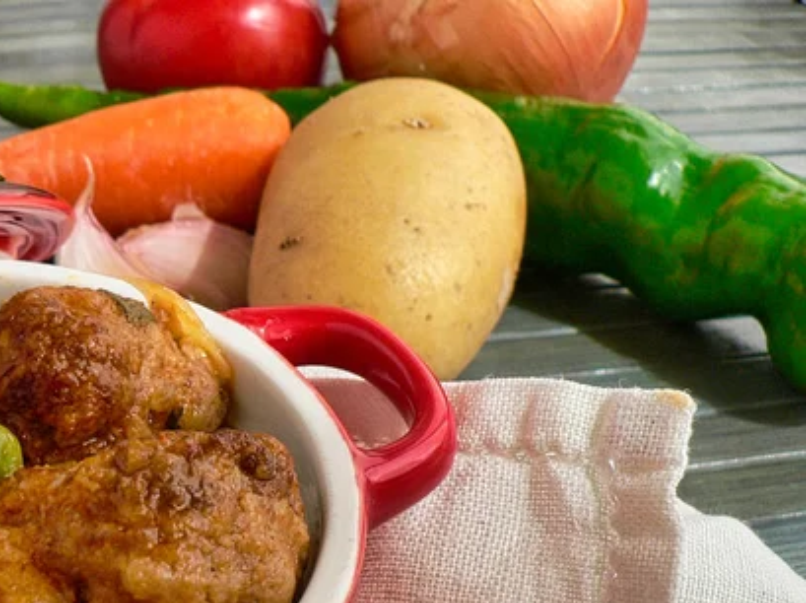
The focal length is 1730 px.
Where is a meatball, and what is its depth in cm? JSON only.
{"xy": [133, 576], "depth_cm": 19.8}
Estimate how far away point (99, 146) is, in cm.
38.7
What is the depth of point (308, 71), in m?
0.435
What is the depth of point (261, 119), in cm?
38.6
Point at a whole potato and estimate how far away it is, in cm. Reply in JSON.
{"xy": [399, 217], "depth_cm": 32.6}
